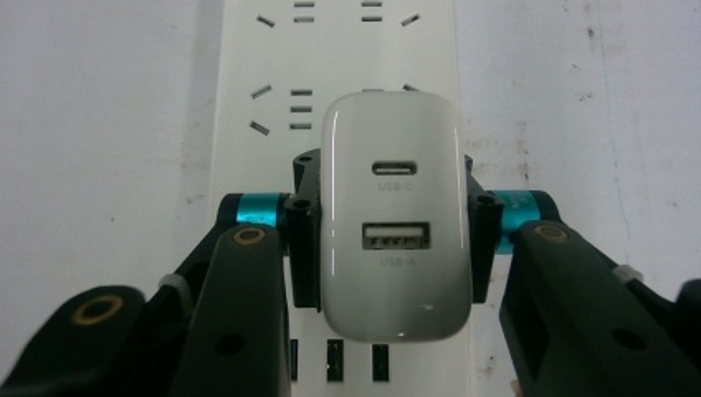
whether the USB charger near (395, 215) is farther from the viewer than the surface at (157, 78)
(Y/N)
N
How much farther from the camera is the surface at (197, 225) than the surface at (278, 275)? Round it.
About 0.08 m
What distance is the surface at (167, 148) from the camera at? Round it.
About 0.16 m
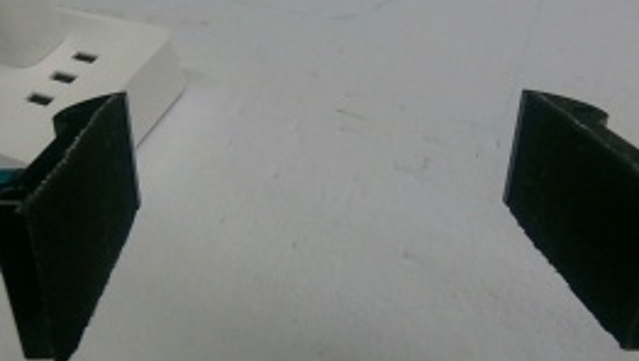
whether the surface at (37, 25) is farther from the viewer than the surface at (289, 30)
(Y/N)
N
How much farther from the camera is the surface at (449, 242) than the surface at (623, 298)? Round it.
About 0.10 m
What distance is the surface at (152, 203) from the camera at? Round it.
About 0.20 m
